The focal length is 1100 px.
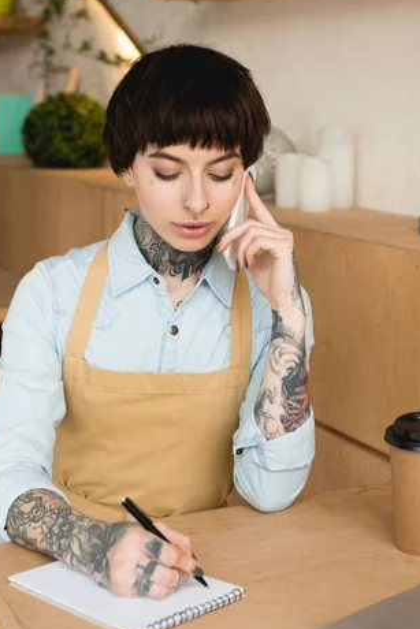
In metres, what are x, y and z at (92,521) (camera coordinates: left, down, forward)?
(0.14, 0.25, 1.35)

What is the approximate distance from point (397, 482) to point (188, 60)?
698 millimetres

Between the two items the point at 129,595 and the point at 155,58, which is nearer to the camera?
the point at 129,595

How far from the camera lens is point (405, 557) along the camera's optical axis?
1418 mm

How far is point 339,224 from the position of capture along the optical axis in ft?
7.40

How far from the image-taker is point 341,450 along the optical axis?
216cm

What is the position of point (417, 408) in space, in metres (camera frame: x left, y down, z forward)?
(-0.36, 0.16, 1.88)

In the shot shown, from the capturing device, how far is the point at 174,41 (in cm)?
350

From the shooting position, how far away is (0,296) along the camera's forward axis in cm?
320

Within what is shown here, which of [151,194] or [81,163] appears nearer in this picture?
[151,194]

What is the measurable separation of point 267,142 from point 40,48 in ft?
7.28

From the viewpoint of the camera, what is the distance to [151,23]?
11.9ft

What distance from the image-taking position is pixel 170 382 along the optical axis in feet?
5.72

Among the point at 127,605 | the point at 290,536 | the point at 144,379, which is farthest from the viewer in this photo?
the point at 144,379

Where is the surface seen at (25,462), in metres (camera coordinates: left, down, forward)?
(0.26, 0.21, 1.54)

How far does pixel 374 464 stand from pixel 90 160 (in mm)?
1988

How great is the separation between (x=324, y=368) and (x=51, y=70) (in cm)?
272

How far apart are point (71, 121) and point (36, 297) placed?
209 centimetres

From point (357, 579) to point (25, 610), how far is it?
0.40m

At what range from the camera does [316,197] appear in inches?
98.4

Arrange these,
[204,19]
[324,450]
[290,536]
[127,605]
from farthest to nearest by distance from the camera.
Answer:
[204,19]
[324,450]
[290,536]
[127,605]

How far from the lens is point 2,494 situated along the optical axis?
1483 millimetres

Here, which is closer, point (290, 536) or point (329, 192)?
point (290, 536)
